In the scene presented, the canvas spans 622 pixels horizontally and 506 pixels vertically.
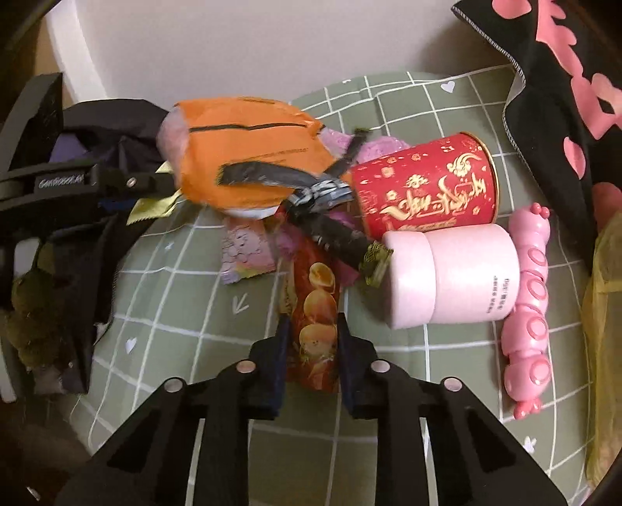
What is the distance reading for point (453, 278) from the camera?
0.293 feet

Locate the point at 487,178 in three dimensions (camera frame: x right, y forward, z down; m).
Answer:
(0.096, 0.099, -0.045)

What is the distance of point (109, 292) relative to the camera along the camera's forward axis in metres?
0.184

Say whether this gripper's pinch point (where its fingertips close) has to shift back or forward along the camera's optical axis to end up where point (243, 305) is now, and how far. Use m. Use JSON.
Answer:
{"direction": "forward", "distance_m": 0.026}

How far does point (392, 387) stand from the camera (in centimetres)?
6.5

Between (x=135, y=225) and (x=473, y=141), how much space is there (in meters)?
0.330

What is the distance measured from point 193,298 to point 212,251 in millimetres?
44

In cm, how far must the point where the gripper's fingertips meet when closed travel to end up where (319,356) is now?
2.8

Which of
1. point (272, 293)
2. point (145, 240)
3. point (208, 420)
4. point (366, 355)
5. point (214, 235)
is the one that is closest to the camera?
point (208, 420)

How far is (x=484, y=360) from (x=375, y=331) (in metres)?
0.070

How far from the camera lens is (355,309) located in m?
0.139

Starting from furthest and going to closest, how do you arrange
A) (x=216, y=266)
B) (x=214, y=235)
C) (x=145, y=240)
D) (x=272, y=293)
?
(x=145, y=240), (x=214, y=235), (x=216, y=266), (x=272, y=293)

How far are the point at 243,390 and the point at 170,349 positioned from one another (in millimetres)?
112

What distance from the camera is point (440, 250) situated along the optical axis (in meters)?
0.098

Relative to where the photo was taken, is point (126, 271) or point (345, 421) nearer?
point (345, 421)

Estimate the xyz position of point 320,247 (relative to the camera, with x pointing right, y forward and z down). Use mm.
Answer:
(5, 120, -7)

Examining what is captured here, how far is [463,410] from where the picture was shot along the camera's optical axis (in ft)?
0.166

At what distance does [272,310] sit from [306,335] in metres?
0.050

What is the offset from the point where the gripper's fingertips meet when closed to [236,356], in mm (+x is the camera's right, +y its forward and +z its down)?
(-47, 6, 22)

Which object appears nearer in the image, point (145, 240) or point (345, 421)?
point (345, 421)

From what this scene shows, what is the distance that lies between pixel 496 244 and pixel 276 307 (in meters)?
0.131

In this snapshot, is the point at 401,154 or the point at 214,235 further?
the point at 214,235

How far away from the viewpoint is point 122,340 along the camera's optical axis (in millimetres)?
153

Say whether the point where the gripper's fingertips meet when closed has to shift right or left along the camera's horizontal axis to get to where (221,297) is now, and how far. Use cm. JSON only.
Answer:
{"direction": "left", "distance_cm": 6.5}

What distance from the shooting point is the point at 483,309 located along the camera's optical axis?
85 millimetres

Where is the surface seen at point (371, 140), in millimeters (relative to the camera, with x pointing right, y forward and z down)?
(56, 197, -111)

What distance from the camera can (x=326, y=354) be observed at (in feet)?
0.334
